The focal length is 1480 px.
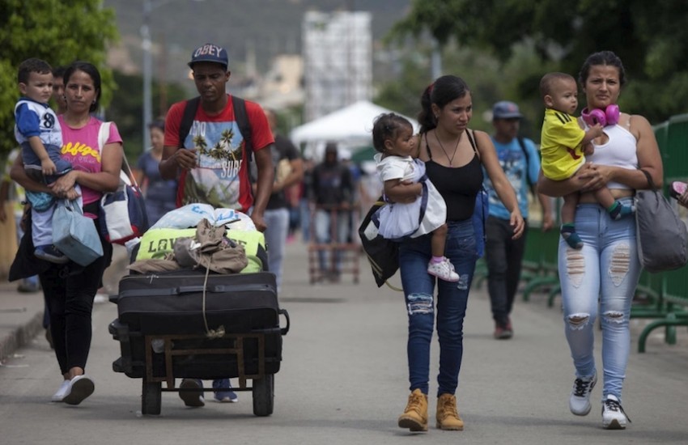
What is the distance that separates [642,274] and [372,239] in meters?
6.47

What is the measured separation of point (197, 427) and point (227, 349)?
43 centimetres

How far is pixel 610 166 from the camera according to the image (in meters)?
7.54

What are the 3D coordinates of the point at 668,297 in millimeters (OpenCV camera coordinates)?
(2733, 631, 12469)

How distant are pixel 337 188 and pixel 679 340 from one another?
346 inches

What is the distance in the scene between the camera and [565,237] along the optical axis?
7.60m

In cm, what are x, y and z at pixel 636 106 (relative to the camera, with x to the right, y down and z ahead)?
(465, -185, 2350)

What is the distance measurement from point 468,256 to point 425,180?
462 millimetres

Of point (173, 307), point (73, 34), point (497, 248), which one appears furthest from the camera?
point (73, 34)

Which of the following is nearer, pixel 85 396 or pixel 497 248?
pixel 85 396

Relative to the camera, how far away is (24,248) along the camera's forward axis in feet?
28.1

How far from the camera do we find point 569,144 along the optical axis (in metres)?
7.44

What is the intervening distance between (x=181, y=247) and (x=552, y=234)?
34.1 feet

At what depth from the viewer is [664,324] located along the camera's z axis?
1170cm

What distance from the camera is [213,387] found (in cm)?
826

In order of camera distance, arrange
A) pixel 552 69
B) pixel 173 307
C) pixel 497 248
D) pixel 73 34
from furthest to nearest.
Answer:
pixel 552 69, pixel 73 34, pixel 497 248, pixel 173 307

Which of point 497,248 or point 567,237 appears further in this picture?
point 497,248

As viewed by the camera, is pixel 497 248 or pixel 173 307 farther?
pixel 497 248

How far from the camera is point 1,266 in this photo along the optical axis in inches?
714

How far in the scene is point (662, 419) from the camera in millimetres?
7918

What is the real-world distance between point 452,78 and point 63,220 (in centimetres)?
235

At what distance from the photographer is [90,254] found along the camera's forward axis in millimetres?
8297

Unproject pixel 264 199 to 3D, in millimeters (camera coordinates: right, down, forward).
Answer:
(-449, -130, 8328)
